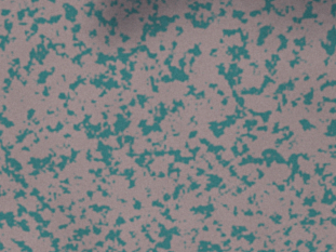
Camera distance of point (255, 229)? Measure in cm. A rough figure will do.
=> 18 cm
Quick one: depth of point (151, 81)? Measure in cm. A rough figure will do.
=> 16 cm
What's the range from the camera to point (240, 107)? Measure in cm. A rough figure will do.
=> 16 cm
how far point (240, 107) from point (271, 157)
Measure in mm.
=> 19 mm
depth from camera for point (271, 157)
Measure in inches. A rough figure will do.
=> 7 in
